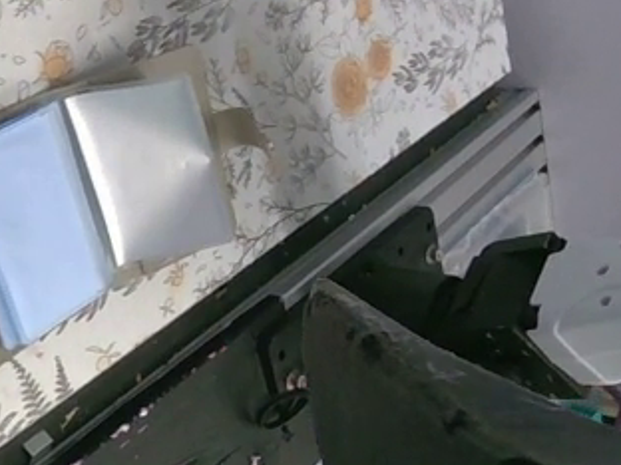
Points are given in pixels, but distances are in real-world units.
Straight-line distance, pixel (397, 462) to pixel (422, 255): 22 inches.
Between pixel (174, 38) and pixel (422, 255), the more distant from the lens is pixel (422, 255).
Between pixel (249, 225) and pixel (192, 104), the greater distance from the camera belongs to pixel (249, 225).
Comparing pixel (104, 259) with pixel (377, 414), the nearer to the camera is pixel (377, 414).
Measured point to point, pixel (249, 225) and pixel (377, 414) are 16 inches apart.
